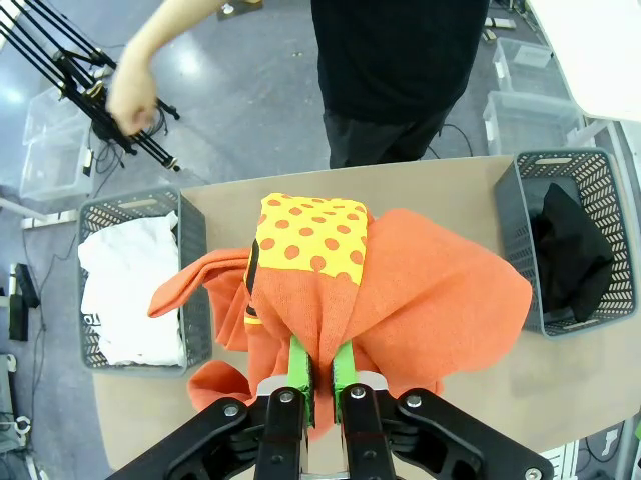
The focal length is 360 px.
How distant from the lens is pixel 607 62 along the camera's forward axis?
2.157 ft

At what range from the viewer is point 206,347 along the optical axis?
1.959 ft

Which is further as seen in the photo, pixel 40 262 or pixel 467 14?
pixel 40 262

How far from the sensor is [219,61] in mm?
1766

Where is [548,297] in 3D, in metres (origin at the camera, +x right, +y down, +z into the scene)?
(0.355, 0.088, 0.480)

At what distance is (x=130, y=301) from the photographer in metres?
0.54

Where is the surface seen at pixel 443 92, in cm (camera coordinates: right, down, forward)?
(24.1, -29.1, 63.8)

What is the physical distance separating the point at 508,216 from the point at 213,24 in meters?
2.02

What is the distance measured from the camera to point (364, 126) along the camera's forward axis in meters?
0.76

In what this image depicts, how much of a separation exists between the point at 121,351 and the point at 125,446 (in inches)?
10.59

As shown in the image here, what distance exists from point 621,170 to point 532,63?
765 mm

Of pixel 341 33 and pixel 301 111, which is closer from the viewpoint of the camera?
pixel 341 33

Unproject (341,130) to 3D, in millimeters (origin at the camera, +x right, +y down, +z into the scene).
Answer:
(49, -256, 810)

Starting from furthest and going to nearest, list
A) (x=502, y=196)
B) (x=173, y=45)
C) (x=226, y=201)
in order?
(x=173, y=45) → (x=226, y=201) → (x=502, y=196)

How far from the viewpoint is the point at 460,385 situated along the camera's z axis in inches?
22.42

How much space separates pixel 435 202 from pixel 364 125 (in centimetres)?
24.6

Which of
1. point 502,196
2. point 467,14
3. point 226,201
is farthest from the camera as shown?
point 226,201

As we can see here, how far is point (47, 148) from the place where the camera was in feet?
5.74

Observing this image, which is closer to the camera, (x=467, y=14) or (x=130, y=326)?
(x=467, y=14)

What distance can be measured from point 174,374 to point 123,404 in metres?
0.25

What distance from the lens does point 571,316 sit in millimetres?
551

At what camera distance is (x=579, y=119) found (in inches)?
57.36

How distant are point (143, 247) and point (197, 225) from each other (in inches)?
4.67
